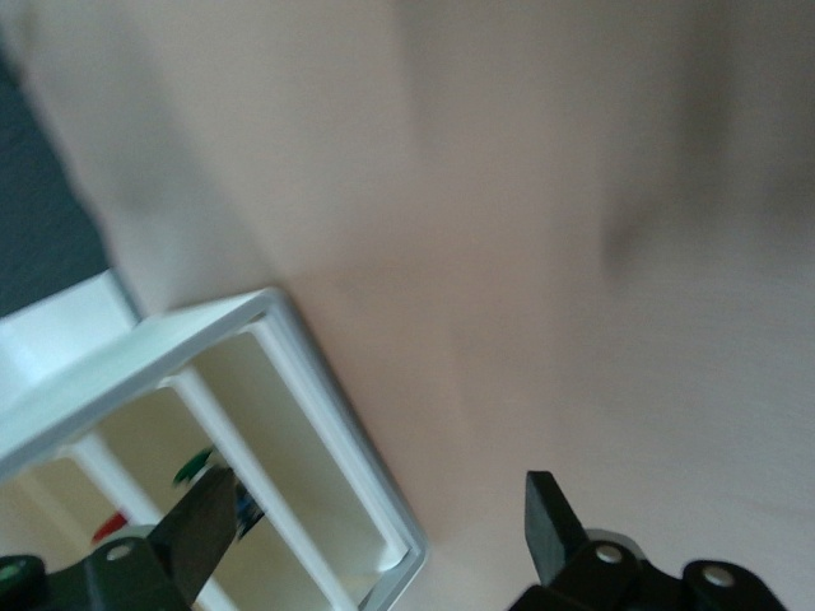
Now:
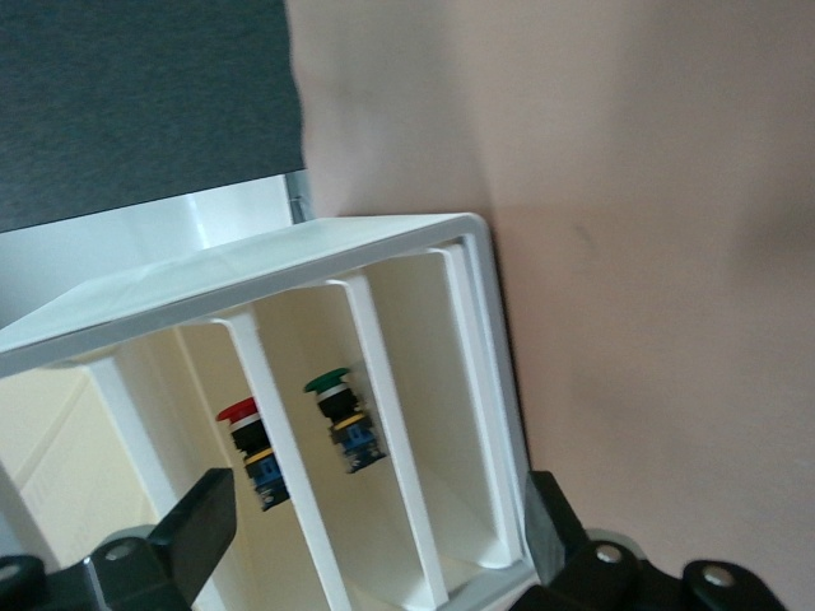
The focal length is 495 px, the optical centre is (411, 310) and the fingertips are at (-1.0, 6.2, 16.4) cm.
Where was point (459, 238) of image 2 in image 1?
[264, 311]
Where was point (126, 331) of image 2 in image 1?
out of view
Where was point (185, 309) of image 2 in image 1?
[27, 449]
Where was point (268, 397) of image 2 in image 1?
[135, 503]
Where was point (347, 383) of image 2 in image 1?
[212, 461]
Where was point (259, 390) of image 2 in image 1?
[124, 499]
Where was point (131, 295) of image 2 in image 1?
out of view
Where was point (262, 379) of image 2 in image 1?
[125, 488]
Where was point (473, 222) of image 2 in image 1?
[270, 295]
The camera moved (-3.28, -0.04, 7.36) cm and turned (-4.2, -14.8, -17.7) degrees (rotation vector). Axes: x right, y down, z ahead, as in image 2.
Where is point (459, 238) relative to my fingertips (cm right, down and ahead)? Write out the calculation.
Match in image 1: (264, 311)
Lens distortion: small
Corrected for the turn = (264, 311) rotated by (4.2, 14.8, 17.7) degrees = (406, 252)
Disparity in x = 406 − 459 = -53 px
Pixels from centre = 406 − 411 = -5 px
Depth = (focal length × move right − pixels from centre × move ahead) ÷ disparity = (495 × (-3.28) − (-5) × 7.36) ÷ (-53) = (-1623.6 − (-36.8)) ÷ (-53) = -1586.8 ÷ (-53) = 29.9 cm
Right of the camera = (x − centre x) × depth ÷ focal length = (459 − 411) × 29.9 ÷ 495 = 2.9 cm
Down from the camera = (y − centre y) × depth ÷ focal length = (238 − 310) × 29.9 ÷ 495 = -4.3 cm
From the fingertips = (right, down, depth) − fingertips = (2.9, -4.3, 29.9) − (-1.0, 6.2, 16.4) = (3.9, -10.5, 13.5) cm
Between the fingers? no
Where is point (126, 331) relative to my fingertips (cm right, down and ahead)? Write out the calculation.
Match in image 1: out of view, so can't triangulate
Depth by eye ≈ 23.1 cm
Right of the camera = (x − centre x) × depth ÷ focal length = (126 − 411) × 23.1 ÷ 495 = -13.3 cm
Down from the camera = (y − centre y) × depth ÷ focal length = (331 − 310) × 23.1 ÷ 495 = 1.0 cm
From the fingertips = (right, down, depth) − fingertips = (-13.3, 1.0, 23.1) − (-1.0, 6.2, 16.4) = (-12.3, -5.2, 6.7) cm
Between the fingers? no
